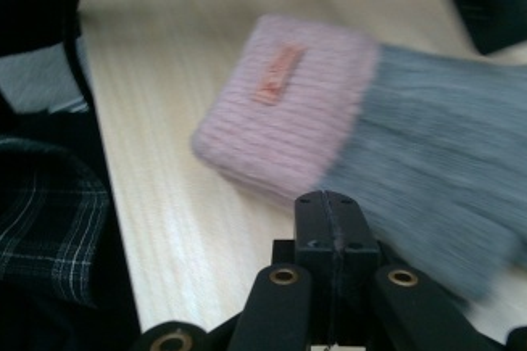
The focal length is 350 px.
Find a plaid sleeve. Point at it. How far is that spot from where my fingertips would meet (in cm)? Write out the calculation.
Where the fingertips would meet: pixel (315, 213), depth ≈ 11.2 cm
Plaid sleeve: pixel (28, 198), depth ≈ 23.3 cm
Ahead = object depth - fingertip depth = 23.3 - 11.2 = 12.1 cm
Right of the fingertips ≈ -18.3 cm
Down from the fingertips ≈ -0.3 cm
Straight-line distance = √(ahead² + right² + down²) = √(12.1² + (-18.3)² + (-0.3)²) = 21.9 cm
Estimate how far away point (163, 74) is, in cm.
20.3
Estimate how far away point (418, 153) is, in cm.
13.5
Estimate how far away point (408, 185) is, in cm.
13.0
